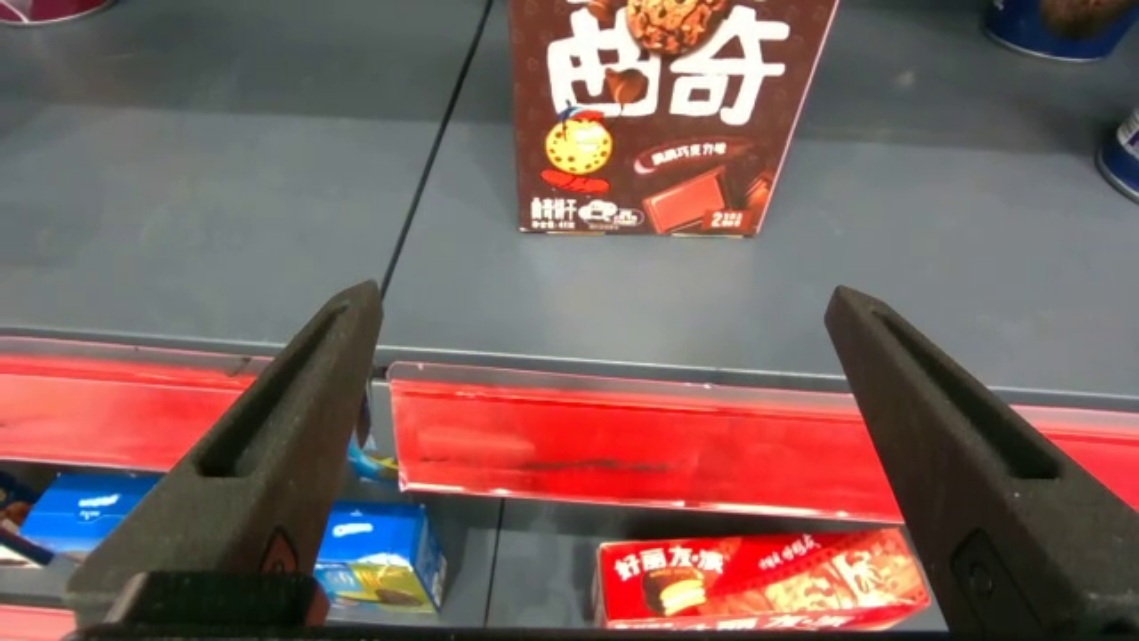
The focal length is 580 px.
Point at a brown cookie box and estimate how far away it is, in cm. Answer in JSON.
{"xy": [654, 130], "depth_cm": 18.4}
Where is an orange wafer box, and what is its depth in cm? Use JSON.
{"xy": [828, 579], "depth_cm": 42.6}
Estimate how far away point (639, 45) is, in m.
0.163
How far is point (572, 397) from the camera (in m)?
0.175
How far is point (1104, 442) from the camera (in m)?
0.173
